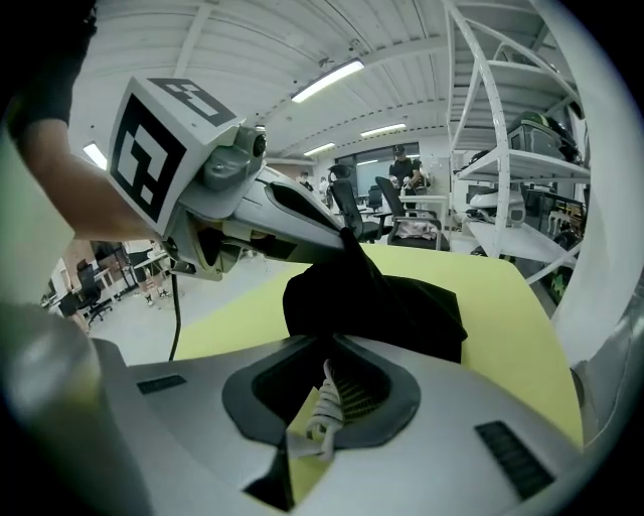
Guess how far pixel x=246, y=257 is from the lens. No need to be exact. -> I'd estimate 113 in.
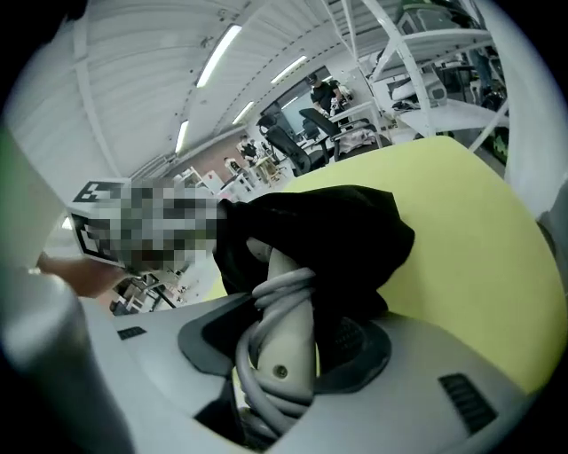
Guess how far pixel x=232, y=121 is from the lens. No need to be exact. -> I'd estimate 157 in.
